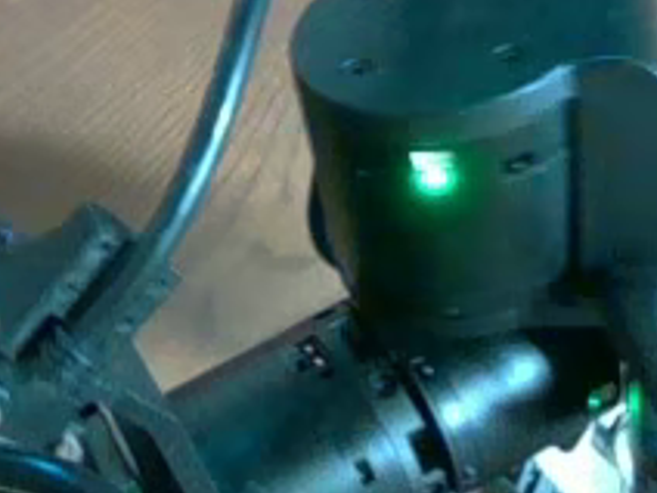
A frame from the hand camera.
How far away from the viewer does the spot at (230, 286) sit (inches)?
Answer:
20.9 in
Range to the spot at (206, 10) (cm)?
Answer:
63.4 cm
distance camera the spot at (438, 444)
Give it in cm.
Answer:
22.5 cm
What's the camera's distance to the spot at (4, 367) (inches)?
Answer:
6.6 in
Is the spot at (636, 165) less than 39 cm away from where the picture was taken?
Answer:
yep
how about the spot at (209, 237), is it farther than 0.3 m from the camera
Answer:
yep
